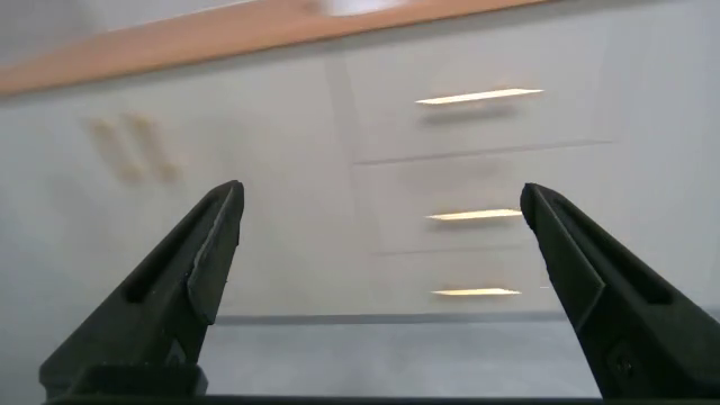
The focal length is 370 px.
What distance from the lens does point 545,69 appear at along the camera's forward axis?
503 millimetres

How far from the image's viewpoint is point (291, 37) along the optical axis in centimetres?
50.5

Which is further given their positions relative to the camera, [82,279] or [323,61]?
[82,279]

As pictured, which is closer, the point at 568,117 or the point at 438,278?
the point at 568,117

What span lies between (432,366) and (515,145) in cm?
56.8

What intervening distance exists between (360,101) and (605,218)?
477mm

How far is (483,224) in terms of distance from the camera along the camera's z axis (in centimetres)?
67.8

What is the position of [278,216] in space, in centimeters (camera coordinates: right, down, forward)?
(-15.5, 3.0, 73.5)

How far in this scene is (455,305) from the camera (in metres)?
0.831

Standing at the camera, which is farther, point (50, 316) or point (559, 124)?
point (50, 316)

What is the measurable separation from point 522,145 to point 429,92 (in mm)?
175

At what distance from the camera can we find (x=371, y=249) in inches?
29.80

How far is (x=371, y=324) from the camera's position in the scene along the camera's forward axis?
99.0 centimetres

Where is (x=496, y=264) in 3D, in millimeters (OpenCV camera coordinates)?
(284, 128, 737)

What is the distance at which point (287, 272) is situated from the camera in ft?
2.754

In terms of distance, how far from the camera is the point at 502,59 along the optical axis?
19.70 inches

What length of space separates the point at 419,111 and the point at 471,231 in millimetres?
263

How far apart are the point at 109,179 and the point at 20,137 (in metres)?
0.167

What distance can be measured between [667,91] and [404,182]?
0.396 meters

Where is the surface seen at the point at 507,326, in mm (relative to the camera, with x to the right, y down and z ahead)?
(378, 311, 904)

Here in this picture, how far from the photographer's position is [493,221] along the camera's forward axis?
0.669 metres
